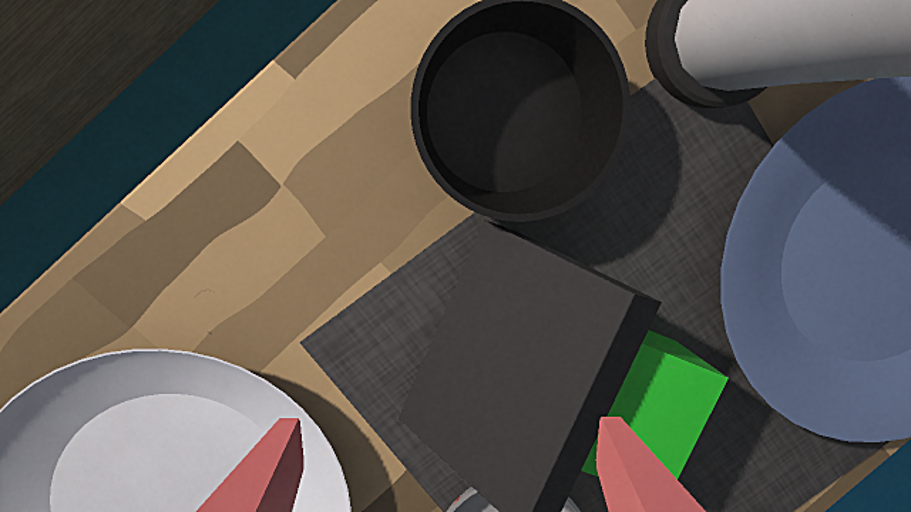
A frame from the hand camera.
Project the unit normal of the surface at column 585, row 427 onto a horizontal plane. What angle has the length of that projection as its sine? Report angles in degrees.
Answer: 37
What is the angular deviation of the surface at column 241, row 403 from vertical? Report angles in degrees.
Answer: 59
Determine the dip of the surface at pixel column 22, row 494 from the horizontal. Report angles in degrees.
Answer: 32
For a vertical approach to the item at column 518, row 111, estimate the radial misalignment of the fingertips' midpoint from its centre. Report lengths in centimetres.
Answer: 11.5
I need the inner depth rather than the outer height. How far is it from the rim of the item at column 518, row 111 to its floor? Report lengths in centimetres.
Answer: 5.3
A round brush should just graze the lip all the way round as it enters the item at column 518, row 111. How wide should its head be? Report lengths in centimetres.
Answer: 11.8
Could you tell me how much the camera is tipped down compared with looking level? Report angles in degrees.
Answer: 78
